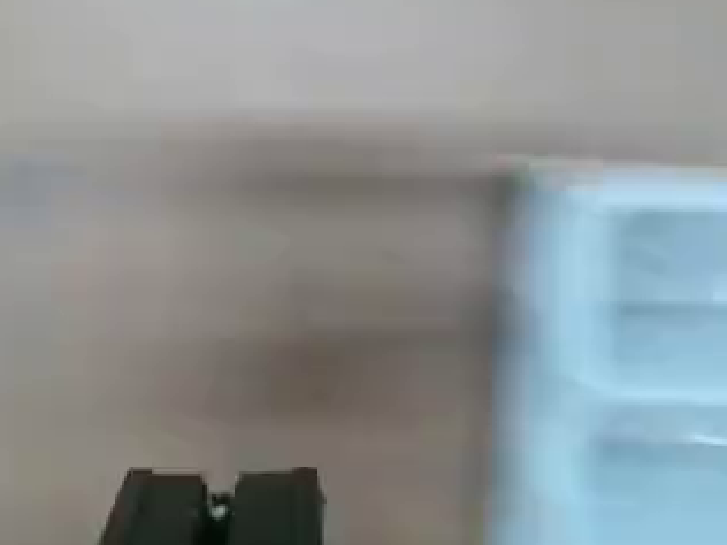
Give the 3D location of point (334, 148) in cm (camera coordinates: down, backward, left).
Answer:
(-4.6, -32.9, 1.1)

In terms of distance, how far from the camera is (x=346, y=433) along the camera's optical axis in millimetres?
353

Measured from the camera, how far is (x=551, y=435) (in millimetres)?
302

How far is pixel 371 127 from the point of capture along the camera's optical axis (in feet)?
1.077

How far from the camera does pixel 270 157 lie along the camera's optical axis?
0.328 meters

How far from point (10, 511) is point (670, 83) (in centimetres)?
30.4

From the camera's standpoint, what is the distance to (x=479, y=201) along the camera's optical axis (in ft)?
1.105

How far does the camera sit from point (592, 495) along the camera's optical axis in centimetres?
34.0

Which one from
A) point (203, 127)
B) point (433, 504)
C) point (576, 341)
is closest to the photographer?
point (576, 341)

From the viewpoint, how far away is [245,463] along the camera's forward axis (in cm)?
35.3

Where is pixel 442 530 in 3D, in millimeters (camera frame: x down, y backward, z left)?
(103, -364, -31)

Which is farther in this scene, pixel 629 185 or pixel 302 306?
pixel 302 306

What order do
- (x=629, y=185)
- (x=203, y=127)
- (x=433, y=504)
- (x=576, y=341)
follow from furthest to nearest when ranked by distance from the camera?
1. (x=433, y=504)
2. (x=203, y=127)
3. (x=576, y=341)
4. (x=629, y=185)

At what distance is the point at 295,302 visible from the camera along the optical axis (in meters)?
0.340

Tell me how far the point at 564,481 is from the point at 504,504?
3.05 inches

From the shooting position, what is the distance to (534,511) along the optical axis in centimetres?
32.9

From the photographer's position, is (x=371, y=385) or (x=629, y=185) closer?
(x=629, y=185)

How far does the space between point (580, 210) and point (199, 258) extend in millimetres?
142

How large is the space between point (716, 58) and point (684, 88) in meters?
0.015

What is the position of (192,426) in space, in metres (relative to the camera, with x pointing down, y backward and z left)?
(0.061, -0.348, 0.068)

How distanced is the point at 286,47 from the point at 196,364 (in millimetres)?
125

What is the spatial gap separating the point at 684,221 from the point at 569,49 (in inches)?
3.04

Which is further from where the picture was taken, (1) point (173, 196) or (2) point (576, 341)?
(1) point (173, 196)
